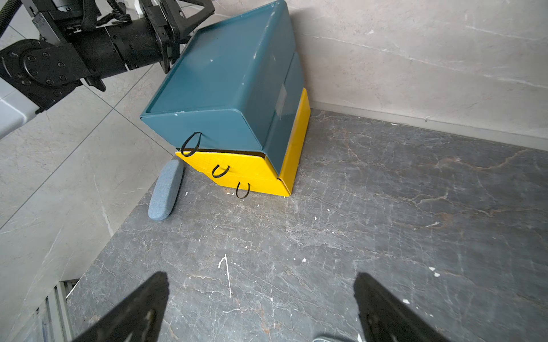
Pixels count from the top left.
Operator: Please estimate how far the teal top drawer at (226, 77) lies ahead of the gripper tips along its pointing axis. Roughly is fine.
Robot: 0.21 metres
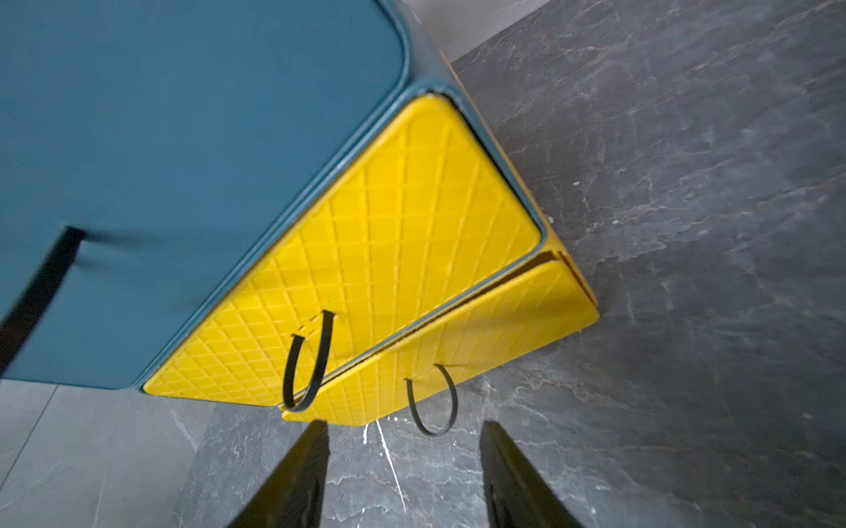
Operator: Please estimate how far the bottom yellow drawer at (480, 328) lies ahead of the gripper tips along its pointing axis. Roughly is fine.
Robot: 0.05 metres
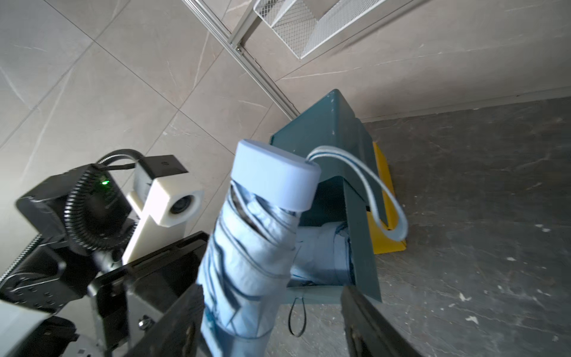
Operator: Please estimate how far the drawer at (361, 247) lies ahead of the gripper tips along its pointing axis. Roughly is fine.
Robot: 0.11 metres
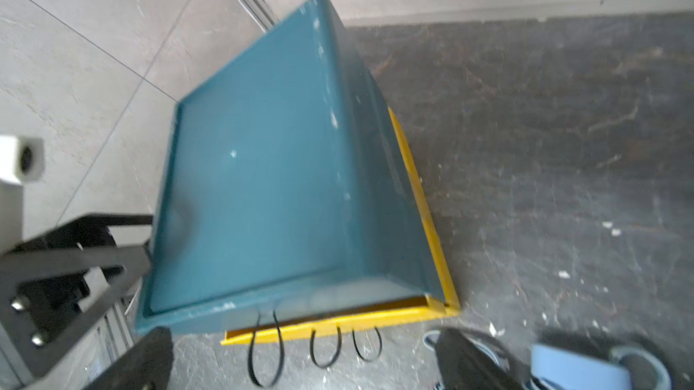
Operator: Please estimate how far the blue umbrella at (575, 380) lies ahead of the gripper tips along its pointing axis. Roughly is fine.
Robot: 0.06 metres
